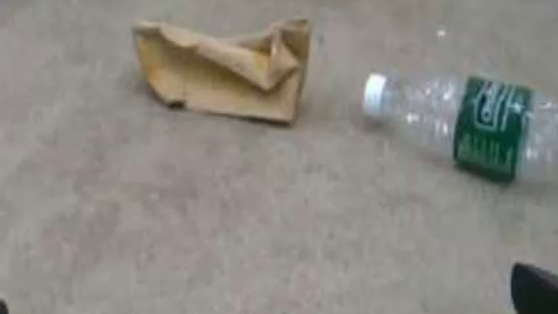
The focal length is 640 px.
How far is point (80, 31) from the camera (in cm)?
78.3
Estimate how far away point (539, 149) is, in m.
0.53
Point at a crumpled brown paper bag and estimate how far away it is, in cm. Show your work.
Position in the image: (225, 70)
Opposite edges: (140, 72), (306, 72)
Apparent span = 306 - 140 = 166 px
Actual span ≈ 16.9 cm
Distance = focal length · actual span / apparent span = 640 · 16.9 / 166 = 65.2 cm
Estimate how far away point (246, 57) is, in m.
0.61
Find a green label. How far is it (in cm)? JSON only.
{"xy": [476, 126], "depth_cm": 54.3}
